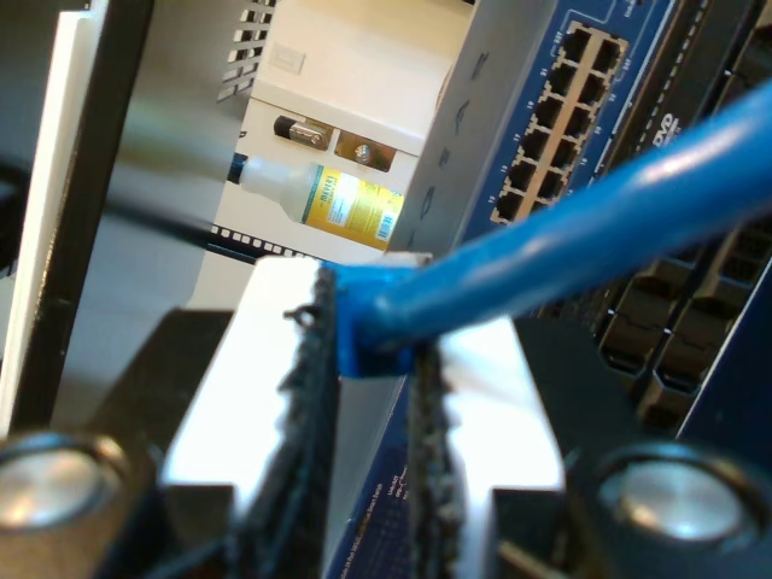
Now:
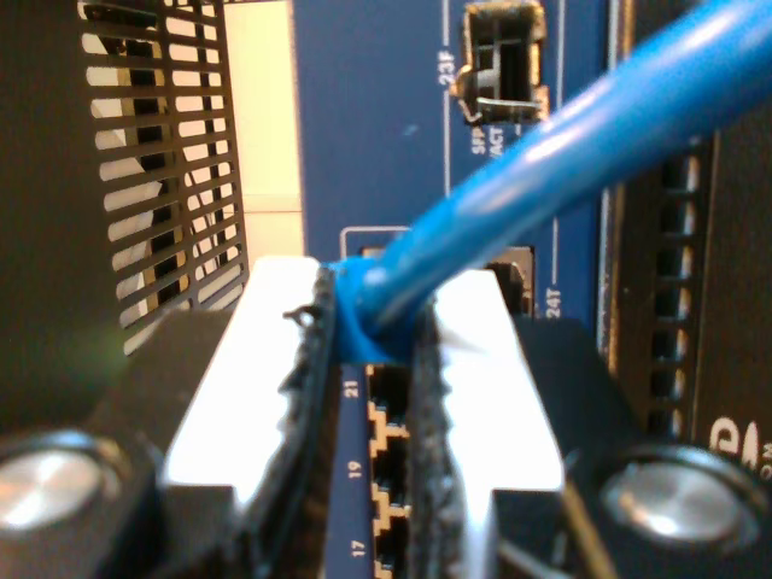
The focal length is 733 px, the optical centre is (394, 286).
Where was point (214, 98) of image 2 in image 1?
out of view
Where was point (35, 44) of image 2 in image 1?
out of view
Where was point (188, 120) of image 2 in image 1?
out of view
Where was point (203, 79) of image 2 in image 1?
out of view
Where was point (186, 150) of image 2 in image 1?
out of view
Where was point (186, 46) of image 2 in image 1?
out of view
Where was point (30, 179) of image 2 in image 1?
out of view
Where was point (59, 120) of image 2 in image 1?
out of view
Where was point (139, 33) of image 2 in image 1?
out of view
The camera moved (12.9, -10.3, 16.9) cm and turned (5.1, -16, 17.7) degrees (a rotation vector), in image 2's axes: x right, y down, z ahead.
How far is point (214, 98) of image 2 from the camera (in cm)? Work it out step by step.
In image 1: out of view, so can't triangulate
Depth ≈ 50.5 cm
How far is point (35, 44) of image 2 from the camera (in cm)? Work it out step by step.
In image 1: out of view, so can't triangulate
Depth ≈ 30.5 cm
